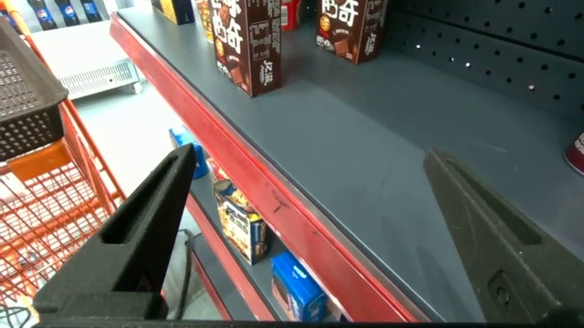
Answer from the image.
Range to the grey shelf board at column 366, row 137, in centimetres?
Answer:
32.5 centimetres from the camera.
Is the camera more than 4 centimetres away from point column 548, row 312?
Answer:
Yes.
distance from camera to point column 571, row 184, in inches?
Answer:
It's roughly 10.8 inches from the lens.
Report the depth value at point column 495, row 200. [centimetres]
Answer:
It's 9.1 centimetres away.
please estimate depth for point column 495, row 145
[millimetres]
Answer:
That's 314 millimetres.
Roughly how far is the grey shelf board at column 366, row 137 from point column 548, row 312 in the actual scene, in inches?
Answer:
I'd say 10.6 inches.
